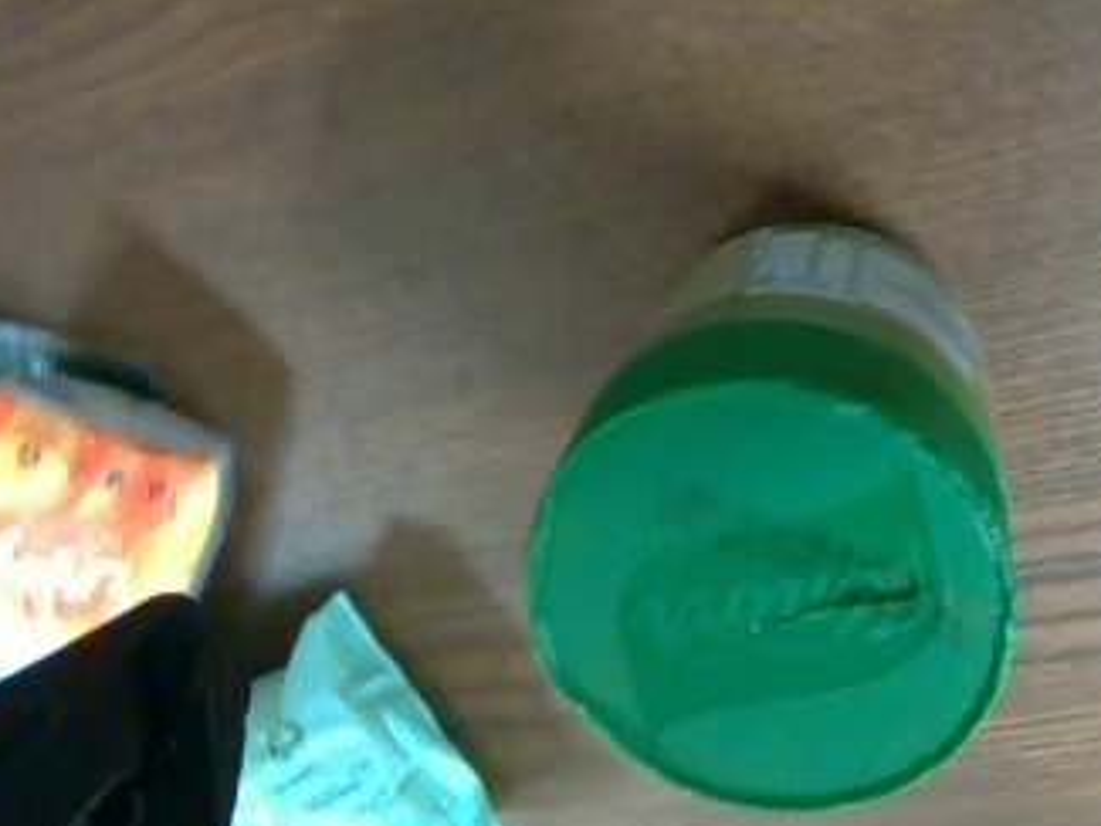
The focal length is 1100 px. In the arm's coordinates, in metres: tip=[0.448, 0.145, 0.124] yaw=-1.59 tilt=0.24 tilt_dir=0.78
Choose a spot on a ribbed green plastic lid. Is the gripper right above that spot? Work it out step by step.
Ribbed green plastic lid: at (774, 600)
Spot straight below the gripper: (769, 454)
Offset right in the image ≈ 0.001 m
Offset up in the image ≈ -0.020 m
Image right, in the arm's axes = (cos(yaw), sin(yaw)) = (cos(-1.59), sin(-1.59)) = (-0.019, -1.000)
Image up, in the arm's axes = (-sin(yaw), cos(yaw)) = (1.000, -0.019)
Move = offset right · image right + offset up · image up = 0.001 · (-0.019, -1.000) + (-0.020) · (1.000, -0.019) = (-0.020, -0.001) m
New position = tip + move = (0.448, 0.145) + (-0.020, -0.001) = (0.428, 0.144) m
Length of the move = √((-0.020)² + (-0.001)²) = 0.02002 m
Lined up (within 0.02 m)? 0.02002 ≥ 0.02, so no
